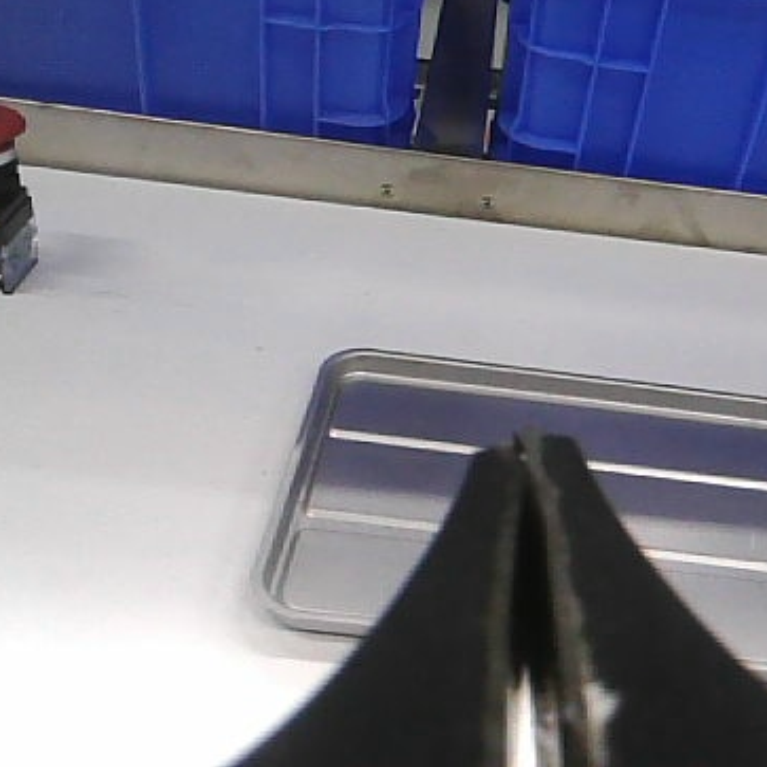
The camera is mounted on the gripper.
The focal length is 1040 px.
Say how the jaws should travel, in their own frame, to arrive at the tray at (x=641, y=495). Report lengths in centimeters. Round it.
Right: 5 cm, down: 16 cm and forward: 24 cm.

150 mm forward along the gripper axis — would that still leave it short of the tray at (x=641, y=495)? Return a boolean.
True

